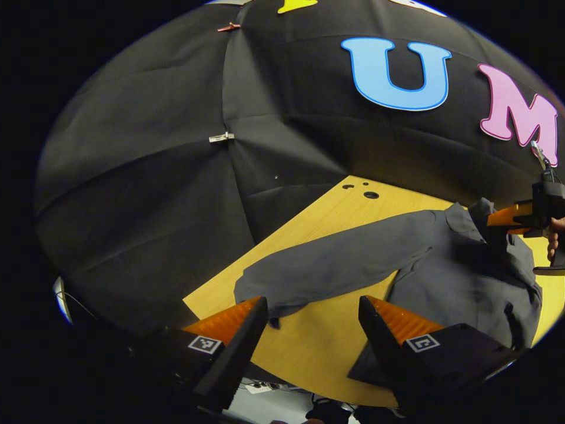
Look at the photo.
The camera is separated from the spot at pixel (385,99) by 39.7 cm.
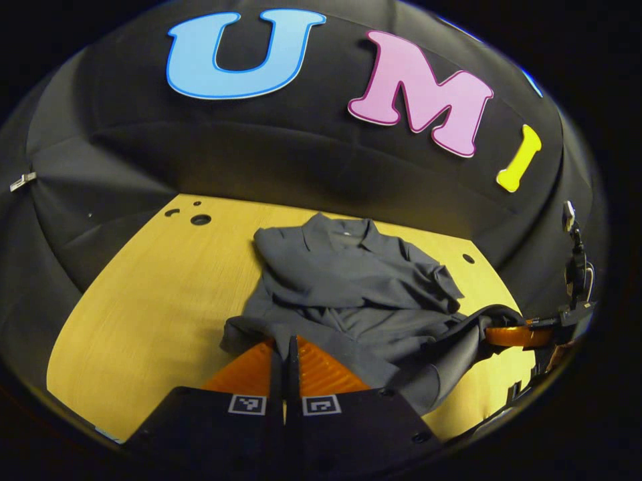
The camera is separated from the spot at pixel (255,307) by 30.5 cm.
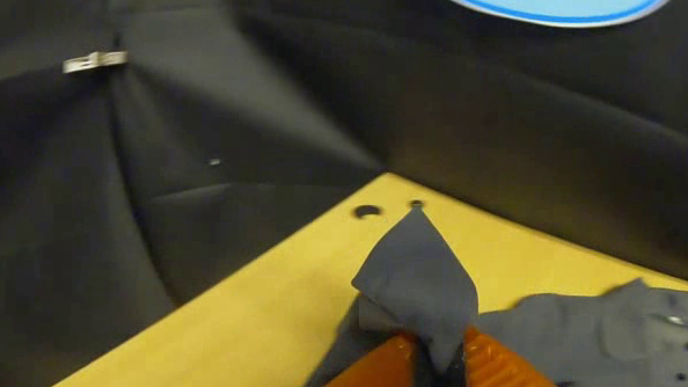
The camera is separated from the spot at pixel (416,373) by 11.0 cm.
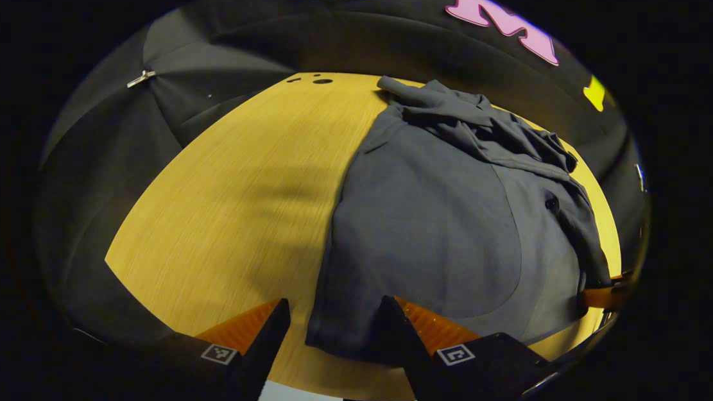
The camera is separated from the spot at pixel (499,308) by 11.9 cm.
